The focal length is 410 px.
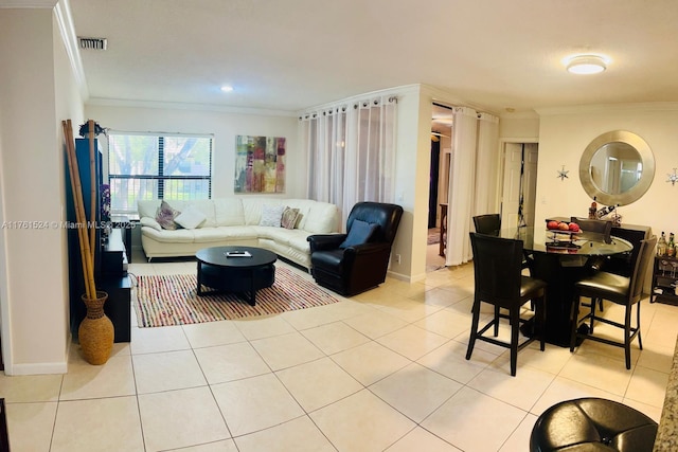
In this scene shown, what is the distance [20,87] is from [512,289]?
11.6 feet

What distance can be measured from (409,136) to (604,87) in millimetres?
2159

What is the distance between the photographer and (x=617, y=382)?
2.89m

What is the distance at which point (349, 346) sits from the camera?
3.34 meters

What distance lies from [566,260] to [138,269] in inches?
199

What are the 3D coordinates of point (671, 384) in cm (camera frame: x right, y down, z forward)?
(52, 25, 64)

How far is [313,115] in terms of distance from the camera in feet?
22.8

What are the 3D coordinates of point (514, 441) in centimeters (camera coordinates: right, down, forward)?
(94, 116, 219)

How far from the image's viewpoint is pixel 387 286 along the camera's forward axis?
510 cm

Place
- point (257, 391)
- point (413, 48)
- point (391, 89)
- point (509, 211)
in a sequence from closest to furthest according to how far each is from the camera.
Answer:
point (257, 391) < point (413, 48) < point (391, 89) < point (509, 211)

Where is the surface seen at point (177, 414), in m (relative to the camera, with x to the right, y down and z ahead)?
(-0.92, 1.08, 2.34)

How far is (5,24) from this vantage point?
2.49 meters

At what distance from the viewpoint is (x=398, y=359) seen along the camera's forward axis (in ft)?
10.3

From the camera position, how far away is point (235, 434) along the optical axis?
85.9 inches

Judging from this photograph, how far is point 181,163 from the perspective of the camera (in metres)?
7.04

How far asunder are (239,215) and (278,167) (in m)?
1.19

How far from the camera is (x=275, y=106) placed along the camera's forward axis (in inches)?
270

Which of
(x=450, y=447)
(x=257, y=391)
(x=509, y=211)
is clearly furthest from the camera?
(x=509, y=211)

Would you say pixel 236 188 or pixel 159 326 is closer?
pixel 159 326

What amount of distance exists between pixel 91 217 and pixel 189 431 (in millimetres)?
1733

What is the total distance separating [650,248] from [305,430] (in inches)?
115

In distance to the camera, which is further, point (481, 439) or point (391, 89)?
point (391, 89)

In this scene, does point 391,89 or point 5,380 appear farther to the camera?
point 391,89
